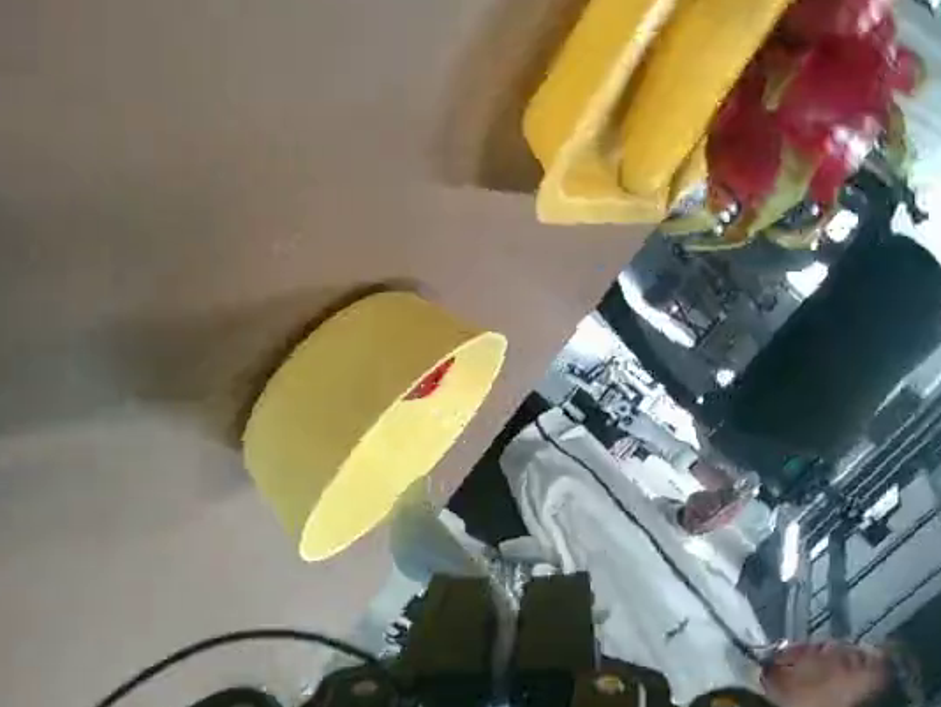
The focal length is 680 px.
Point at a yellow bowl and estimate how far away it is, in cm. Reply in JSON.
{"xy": [381, 388], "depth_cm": 22.8}
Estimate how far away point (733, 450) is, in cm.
218.4
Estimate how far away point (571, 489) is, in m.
1.269
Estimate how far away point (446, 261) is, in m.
0.305
